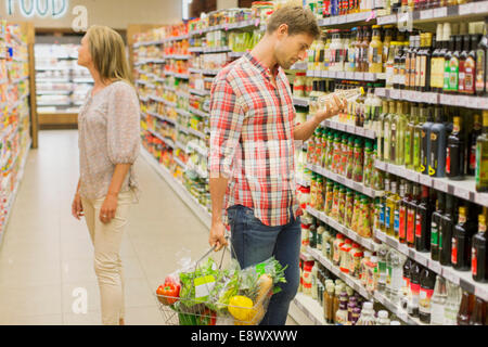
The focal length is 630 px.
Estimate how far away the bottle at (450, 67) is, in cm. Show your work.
Edges: (453, 36), (450, 92)
Actual size ≈ 22.9 cm
Size in pixels = √((453 - 450)² + (92 - 36)²) = 56 px
Distance = focal length × actual size / size in pixels = 630 × 22.9 / 56 = 257.6 cm
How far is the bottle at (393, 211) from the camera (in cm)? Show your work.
Edges: (393, 180), (391, 235)
Actual size ≈ 27.6 cm
Size in pixels = √((393 - 391)² + (235 - 180)²) = 55 px
Distance = focal length × actual size / size in pixels = 630 × 27.6 / 55 = 316.1 cm
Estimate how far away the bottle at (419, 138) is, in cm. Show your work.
Edges: (423, 105), (415, 170)
Actual size ≈ 29.9 cm
Size in pixels = √((423 - 415)² + (170 - 105)²) = 65 px
Distance = focal length × actual size / size in pixels = 630 × 29.9 / 65 = 289.8 cm
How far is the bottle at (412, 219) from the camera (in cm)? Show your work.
Edges: (415, 184), (408, 246)
Actual size ≈ 29.0 cm
Size in pixels = √((415 - 408)² + (246 - 184)²) = 62 px
Distance = focal length × actual size / size in pixels = 630 × 29.0 / 62 = 294.7 cm
